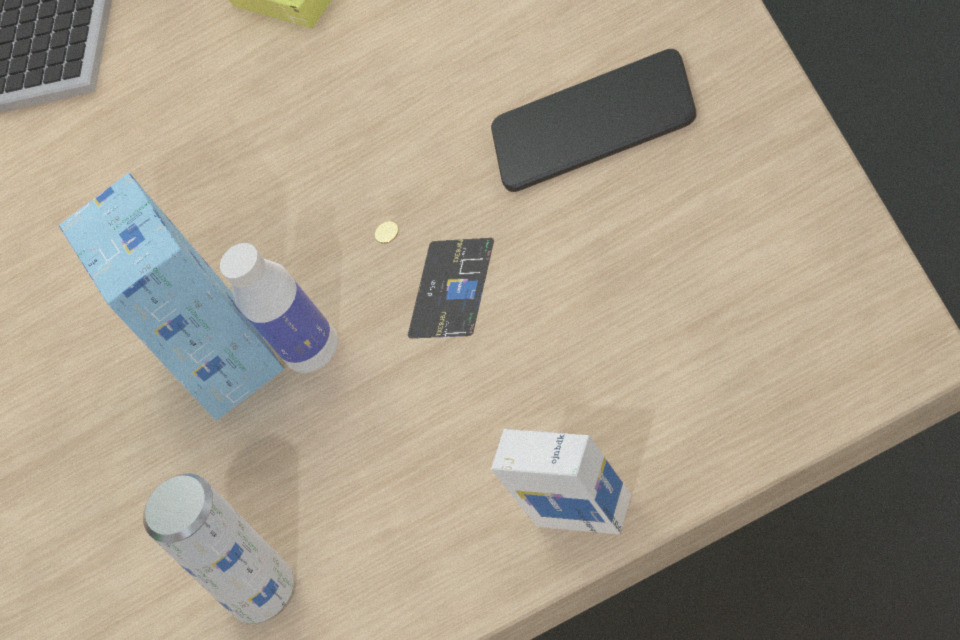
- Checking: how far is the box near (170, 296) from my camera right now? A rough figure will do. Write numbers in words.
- One hundred eighty-six centimetres
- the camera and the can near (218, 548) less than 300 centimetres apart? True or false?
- True
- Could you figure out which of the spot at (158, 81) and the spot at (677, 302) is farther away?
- The spot at (158, 81)
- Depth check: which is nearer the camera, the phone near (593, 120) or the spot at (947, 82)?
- The phone near (593, 120)
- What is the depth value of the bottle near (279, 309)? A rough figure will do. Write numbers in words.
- One hundred eighty-nine centimetres
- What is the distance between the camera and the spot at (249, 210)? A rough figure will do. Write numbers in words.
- Two hundred seven centimetres
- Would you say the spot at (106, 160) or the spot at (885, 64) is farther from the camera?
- The spot at (885, 64)
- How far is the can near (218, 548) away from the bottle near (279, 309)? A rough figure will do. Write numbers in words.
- Twenty-one centimetres
